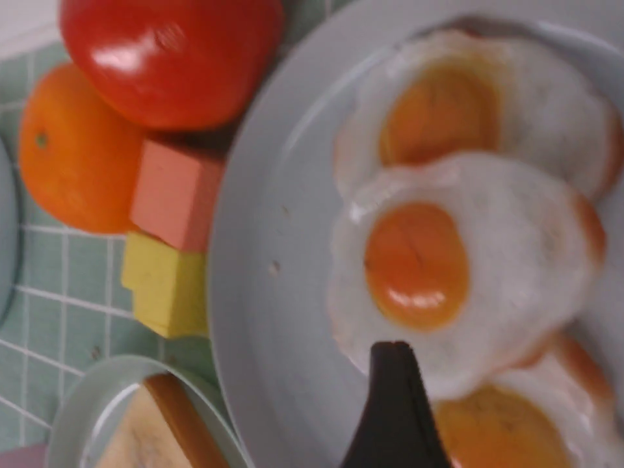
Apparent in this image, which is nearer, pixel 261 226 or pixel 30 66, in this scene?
pixel 261 226

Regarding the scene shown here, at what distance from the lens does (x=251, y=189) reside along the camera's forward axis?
0.792 feet

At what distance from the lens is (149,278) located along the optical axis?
9.72 inches

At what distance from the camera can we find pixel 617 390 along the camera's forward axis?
0.531ft

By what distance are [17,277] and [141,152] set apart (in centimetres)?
21.2

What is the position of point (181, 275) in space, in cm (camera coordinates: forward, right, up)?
(24.1, -5.4, -1.7)

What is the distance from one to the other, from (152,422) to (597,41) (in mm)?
224

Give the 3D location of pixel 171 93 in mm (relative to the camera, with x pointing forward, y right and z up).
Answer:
(215, -51, 51)

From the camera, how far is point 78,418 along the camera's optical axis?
0.323 meters

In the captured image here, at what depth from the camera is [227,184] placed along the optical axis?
0.785 ft

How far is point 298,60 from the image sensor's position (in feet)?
0.719

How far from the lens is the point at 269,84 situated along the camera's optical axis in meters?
0.225

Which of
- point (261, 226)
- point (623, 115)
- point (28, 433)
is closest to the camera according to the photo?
point (623, 115)

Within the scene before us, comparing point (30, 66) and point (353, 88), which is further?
point (30, 66)

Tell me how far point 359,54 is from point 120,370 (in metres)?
0.197

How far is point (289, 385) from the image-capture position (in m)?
0.234

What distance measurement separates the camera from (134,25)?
0.647ft

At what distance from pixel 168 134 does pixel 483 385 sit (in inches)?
6.53

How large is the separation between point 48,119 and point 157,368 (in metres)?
0.125

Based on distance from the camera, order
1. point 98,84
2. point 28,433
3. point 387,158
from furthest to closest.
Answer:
point 28,433, point 98,84, point 387,158

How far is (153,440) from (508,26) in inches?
8.54

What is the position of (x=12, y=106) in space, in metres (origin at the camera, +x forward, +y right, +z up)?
(0.413, -0.211, 0.090)

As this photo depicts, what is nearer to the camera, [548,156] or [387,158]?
[548,156]
